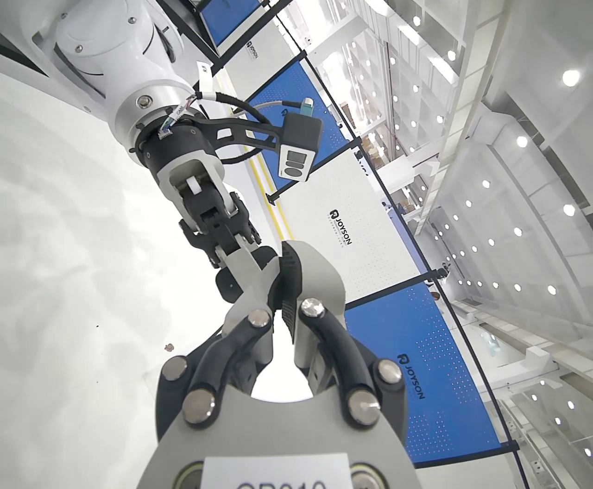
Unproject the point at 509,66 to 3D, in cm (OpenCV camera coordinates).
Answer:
(287.1, -216.2, 265.0)

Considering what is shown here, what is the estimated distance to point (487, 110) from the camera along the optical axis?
3.328 meters

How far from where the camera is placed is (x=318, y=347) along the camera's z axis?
7.5cm

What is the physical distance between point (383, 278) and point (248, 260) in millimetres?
1535

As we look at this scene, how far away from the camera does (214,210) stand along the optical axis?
0.519ft

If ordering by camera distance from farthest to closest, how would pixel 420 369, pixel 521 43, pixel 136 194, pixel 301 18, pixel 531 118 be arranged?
1. pixel 301 18
2. pixel 531 118
3. pixel 521 43
4. pixel 420 369
5. pixel 136 194

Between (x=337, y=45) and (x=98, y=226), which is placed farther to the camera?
(x=337, y=45)

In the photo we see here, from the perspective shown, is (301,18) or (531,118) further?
(301,18)

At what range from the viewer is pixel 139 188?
0.390 m

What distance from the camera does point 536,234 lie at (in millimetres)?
3203

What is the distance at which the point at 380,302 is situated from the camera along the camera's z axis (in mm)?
1564

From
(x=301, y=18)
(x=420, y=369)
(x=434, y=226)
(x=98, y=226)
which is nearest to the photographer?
(x=98, y=226)

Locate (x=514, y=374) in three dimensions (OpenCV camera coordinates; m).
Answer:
(3.575, 2.255, 3.249)

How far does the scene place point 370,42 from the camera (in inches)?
174.23

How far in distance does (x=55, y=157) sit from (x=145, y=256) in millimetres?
175

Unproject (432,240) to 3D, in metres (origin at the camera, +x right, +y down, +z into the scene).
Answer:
(3.717, 0.188, 5.781)

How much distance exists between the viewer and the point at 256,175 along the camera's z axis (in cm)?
203.2

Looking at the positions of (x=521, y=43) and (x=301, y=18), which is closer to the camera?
(x=521, y=43)

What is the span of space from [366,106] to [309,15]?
226.5 centimetres

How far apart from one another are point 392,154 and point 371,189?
4618 millimetres

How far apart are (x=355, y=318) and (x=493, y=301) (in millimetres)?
5656

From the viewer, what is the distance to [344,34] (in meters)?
4.098

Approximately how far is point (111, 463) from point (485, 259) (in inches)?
253.07
